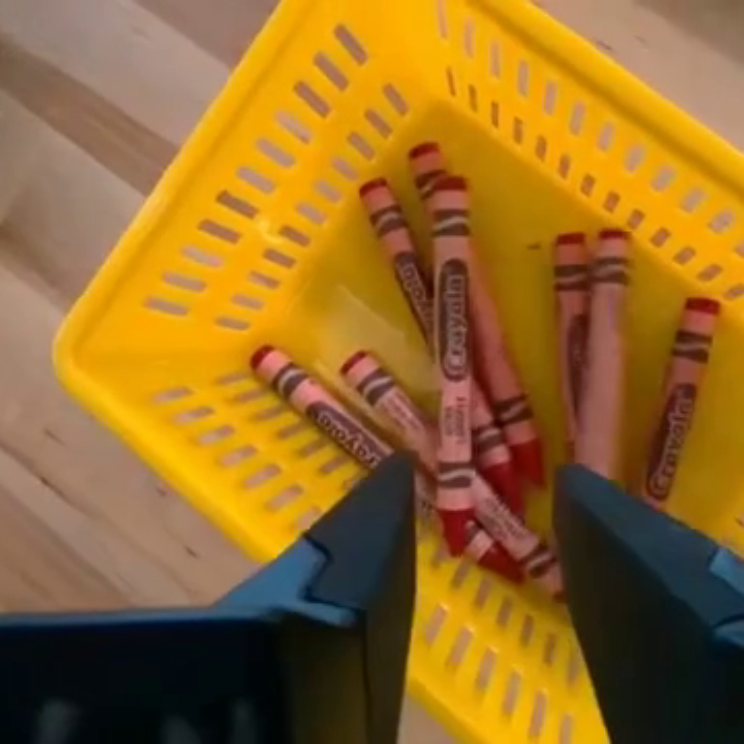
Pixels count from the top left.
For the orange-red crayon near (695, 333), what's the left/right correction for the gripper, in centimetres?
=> 5.1 to the right
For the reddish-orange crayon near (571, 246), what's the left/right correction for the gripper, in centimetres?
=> 2.2 to the right
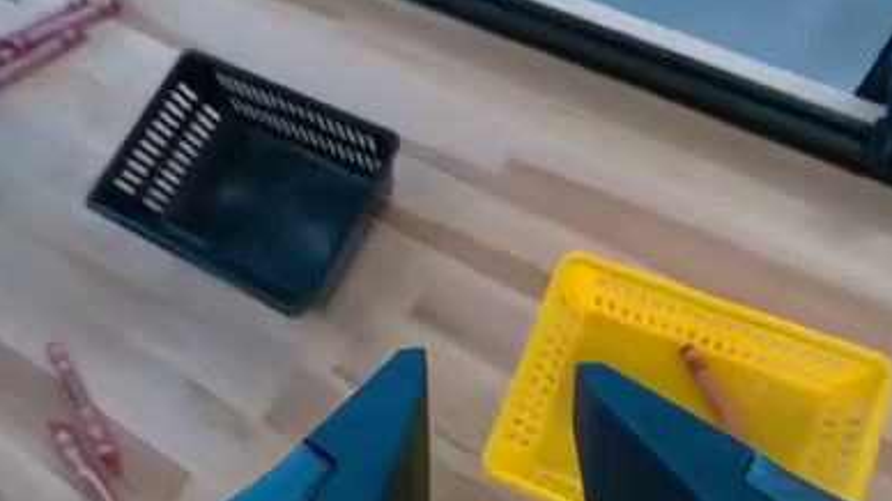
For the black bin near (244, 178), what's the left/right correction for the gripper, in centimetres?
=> 14.1 to the left
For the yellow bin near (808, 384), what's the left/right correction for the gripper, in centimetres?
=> 16.4 to the right
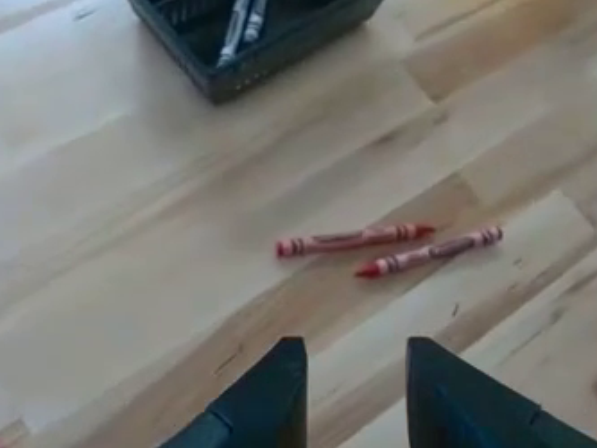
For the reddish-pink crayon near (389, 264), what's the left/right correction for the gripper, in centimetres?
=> 3.5 to the right
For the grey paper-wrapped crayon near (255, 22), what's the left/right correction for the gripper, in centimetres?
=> 4.4 to the left
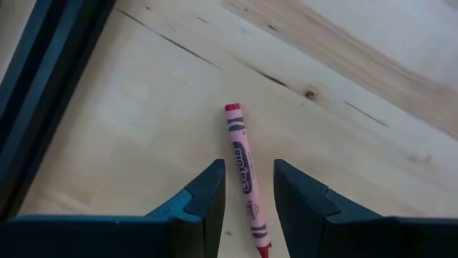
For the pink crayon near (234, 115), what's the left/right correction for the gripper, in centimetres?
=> 0.8 to the left
